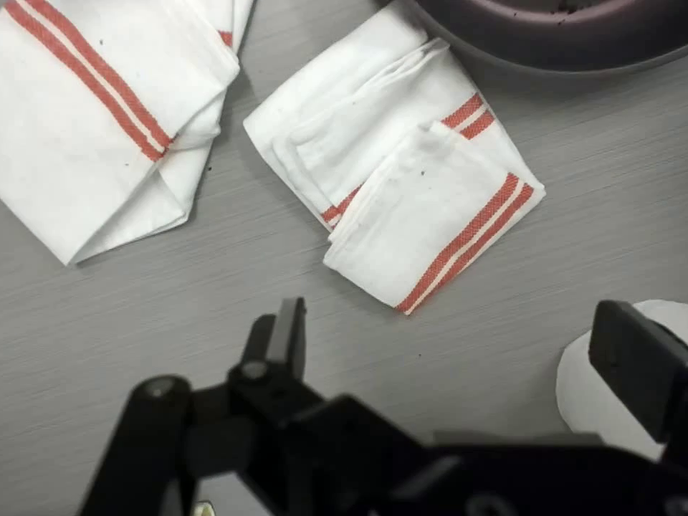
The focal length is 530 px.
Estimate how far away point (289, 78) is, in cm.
37.9
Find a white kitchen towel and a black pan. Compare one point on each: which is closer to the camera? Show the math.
White kitchen towel: pixel (443, 198), depth ≈ 40.1 cm
Black pan: pixel (558, 36), depth ≈ 35.0 cm
Compare the depths: 35.0 < 40.1
Closer: black pan
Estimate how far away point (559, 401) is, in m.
0.468
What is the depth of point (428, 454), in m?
0.086
